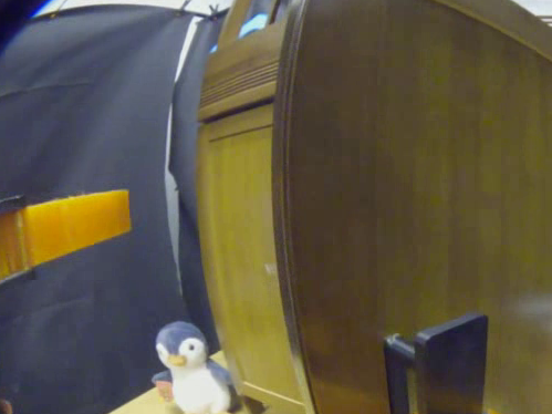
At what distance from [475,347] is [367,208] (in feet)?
0.241

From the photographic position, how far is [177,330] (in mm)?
607

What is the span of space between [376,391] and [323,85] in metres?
0.148

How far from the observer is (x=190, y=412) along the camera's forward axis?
2.017 ft

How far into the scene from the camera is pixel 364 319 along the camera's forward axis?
136 mm

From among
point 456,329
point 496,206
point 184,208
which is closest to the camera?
point 456,329

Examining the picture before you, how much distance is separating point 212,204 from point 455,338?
47.0 cm

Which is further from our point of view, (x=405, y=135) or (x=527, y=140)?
(x=527, y=140)

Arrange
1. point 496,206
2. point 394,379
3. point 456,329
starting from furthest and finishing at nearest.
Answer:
point 496,206
point 394,379
point 456,329

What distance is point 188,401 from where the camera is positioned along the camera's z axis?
2.005 ft

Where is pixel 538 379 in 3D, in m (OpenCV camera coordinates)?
(0.186, 0.146, 0.179)

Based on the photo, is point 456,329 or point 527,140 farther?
point 527,140

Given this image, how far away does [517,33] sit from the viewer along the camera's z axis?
6.36 inches

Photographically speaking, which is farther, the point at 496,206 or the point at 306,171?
the point at 496,206

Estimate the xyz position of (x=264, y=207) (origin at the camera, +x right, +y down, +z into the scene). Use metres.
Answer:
(-0.014, 0.000, 0.457)

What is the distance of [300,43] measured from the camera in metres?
0.129

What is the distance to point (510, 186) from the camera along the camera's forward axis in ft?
0.546

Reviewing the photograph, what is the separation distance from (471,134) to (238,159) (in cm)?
36.7

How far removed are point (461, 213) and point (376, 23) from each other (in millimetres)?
113

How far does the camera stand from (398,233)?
142 mm

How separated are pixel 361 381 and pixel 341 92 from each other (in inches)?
5.38

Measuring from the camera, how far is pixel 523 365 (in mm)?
172

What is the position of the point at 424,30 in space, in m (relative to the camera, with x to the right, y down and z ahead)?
(0.057, -0.101, 0.145)
